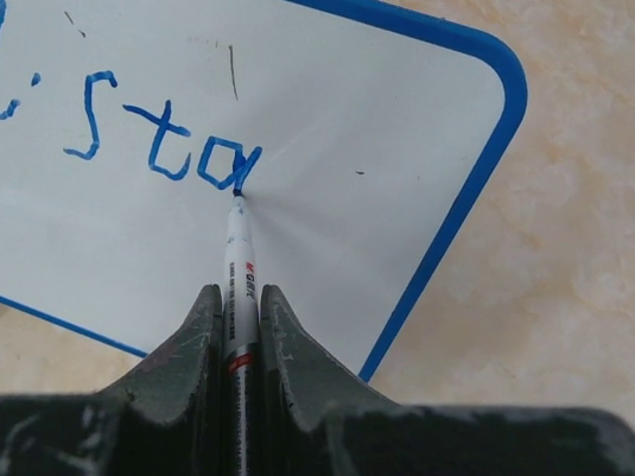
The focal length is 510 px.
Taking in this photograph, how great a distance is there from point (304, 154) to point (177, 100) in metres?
0.050

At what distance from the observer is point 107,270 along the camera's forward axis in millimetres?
243

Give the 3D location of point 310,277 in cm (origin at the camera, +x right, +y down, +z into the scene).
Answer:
(-0.3, 1.6, 21.4)

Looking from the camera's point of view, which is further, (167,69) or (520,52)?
(520,52)

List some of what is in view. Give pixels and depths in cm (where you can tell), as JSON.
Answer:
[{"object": "white marker", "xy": [239, 254]}, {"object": "board", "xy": [113, 224], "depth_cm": 22.4}]

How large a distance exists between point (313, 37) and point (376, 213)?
0.066 m

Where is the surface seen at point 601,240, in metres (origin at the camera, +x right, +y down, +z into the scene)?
(0.172, 0.001, 0.331)

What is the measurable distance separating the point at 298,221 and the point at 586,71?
0.829 ft

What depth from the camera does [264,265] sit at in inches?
8.53

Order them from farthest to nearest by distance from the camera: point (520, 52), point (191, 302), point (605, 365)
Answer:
point (520, 52) → point (605, 365) → point (191, 302)

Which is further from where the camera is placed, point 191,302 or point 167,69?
point 191,302

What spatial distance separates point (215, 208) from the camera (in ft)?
0.674

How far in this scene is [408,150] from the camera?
172 millimetres

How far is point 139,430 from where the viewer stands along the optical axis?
0.116 feet

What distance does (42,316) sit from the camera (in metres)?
0.279

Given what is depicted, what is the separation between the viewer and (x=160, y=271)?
0.770 ft

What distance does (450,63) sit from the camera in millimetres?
154

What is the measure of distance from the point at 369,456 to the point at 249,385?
0.066 metres
